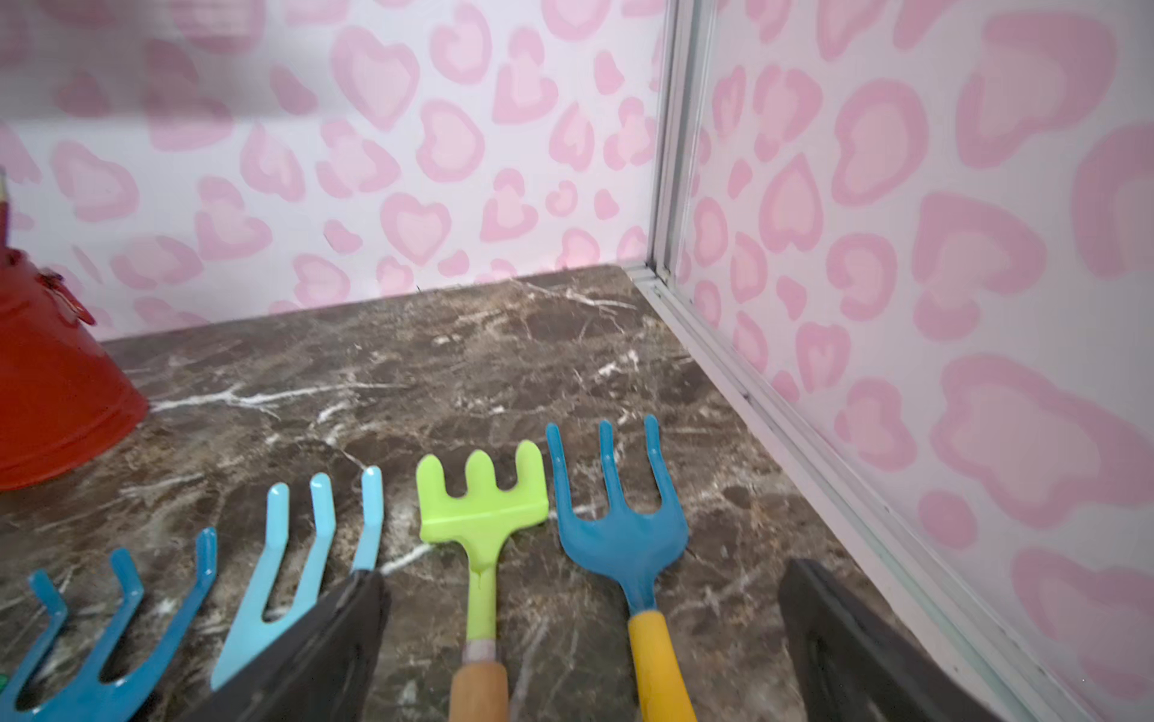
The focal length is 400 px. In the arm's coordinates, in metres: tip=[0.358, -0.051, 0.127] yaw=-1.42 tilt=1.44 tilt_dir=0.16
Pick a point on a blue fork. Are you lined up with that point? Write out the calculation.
Blue fork: pixel (627, 545)
Going straight down, the gripper lands: below the picture
Gap right in the picture ≈ 0.019 m
Gap up in the picture ≈ 0.078 m
Picture right, in the arm's axes = (cos(yaw), sin(yaw)) = (cos(-1.42), sin(-1.42)) = (0.150, -0.989)
Picture up, in the arm's axes = (-sin(yaw), cos(yaw)) = (0.989, 0.150)
Move = gap right × picture right + gap up × picture up = 0.019 × (0.150, -0.989) + 0.078 × (0.989, 0.150) = (0.080, -0.007) m
Goal = tip + move = (0.358, -0.051) + (0.080, -0.007) = (0.438, -0.058) m
Distance to move = √(0.080² + (-0.007)²) = 0.080 m
Lined up (within 0.02 m)? 0.080 ≥ 0.02, so no
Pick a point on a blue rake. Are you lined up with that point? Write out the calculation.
Blue rake: pixel (254, 633)
Going straight down, the gripper lands: below the picture
Gap right in the picture ≈ -0.159 m
Gap up in the picture ≈ 0.039 m
Picture right, in the arm's axes = (cos(yaw), sin(yaw)) = (cos(-1.42), sin(-1.42)) = (0.150, -0.989)
Picture up, in the arm's axes = (-sin(yaw), cos(yaw)) = (0.989, 0.150)
Move = gap right × picture right + gap up × picture up = -0.159 × (0.150, -0.989) + 0.039 × (0.989, 0.150) = (0.015, 0.163) m
Goal = tip + move = (0.358, -0.051) + (0.015, 0.163) = (0.373, 0.112) m
Distance to move = √(0.015² + 0.163²) = 0.164 m
Lined up (within 0.02 m)? 0.164 ≥ 0.02, so no
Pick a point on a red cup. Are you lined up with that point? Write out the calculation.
Red cup: pixel (106, 407)
Going straight down, the gripper lands: below the picture
Gap right in the picture ≈ -0.341 m
Gap up in the picture ≈ 0.166 m
Picture right, in the arm's axes = (cos(yaw), sin(yaw)) = (cos(-1.42), sin(-1.42)) = (0.150, -0.989)
Picture up, in the arm's axes = (-sin(yaw), cos(yaw)) = (0.989, 0.150)
Move = gap right × picture right + gap up × picture up = -0.341 × (0.150, -0.989) + 0.166 × (0.989, 0.150) = (0.113, 0.362) m
Goal = tip + move = (0.358, -0.051) + (0.113, 0.362) = (0.471, 0.311) m
Distance to move = √(0.113² + 0.362²) = 0.379 m
Lined up (within 0.02 m)? 0.379 ≥ 0.02, so no
